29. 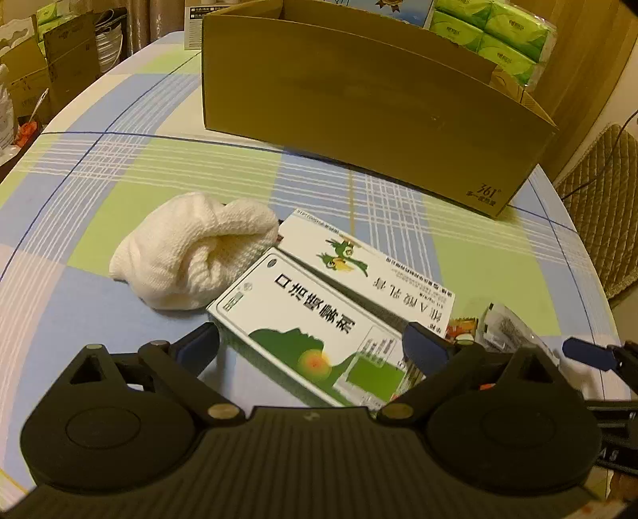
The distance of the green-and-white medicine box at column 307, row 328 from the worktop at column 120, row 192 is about 20cm.
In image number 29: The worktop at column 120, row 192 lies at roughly 22cm from the camera.
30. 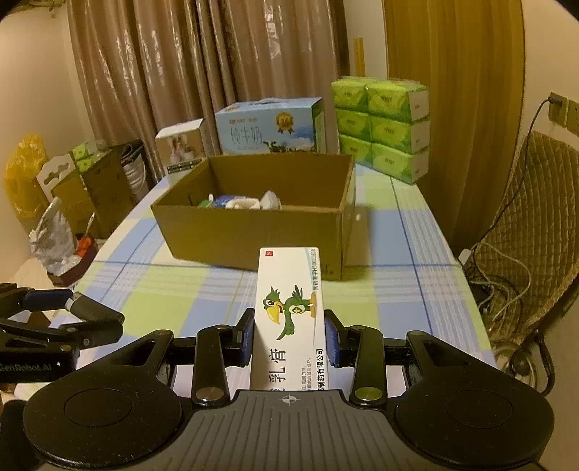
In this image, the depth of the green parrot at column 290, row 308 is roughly 13cm.
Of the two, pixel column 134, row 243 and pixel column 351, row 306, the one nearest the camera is pixel column 351, row 306.
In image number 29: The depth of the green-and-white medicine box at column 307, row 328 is 15cm.
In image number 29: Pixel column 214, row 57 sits 21cm from the camera.
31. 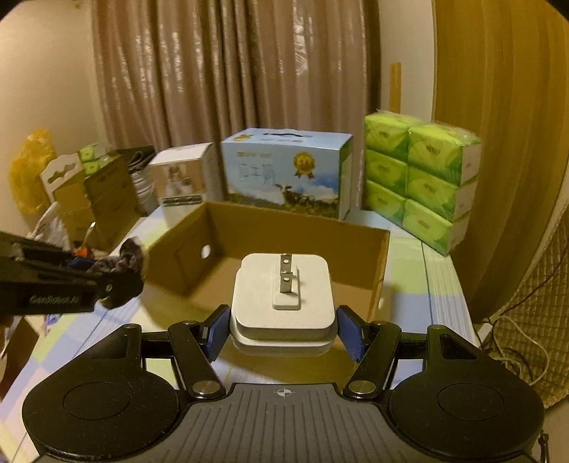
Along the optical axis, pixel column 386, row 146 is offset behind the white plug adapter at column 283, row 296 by 40cm.
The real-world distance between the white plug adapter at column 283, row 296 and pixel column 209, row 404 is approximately 7cm.
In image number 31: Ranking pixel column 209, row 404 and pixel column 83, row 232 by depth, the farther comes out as pixel column 83, row 232.
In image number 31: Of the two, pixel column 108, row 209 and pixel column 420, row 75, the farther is pixel column 108, row 209.
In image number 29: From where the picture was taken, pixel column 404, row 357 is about 15cm away.
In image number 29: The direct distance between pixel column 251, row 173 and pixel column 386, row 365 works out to 20cm.
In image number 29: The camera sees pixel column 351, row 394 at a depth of 13cm.
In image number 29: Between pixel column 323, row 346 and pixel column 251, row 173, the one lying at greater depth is pixel column 251, row 173.
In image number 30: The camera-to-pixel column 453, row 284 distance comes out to 38cm.
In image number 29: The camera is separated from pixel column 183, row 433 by 5cm.
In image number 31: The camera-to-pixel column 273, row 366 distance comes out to 30cm.
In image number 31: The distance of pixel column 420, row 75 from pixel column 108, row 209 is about 138cm.
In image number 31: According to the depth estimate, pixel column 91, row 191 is 96cm from the camera.
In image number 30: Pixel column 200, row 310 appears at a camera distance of 41cm.
